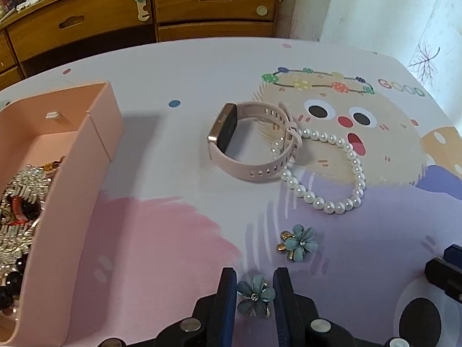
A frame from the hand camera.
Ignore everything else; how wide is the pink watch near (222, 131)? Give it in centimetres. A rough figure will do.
6 cm

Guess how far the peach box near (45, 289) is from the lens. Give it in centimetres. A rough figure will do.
The camera is 9 cm from the peach box near (45, 289).

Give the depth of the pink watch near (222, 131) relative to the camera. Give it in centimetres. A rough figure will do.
16 cm, roughly.

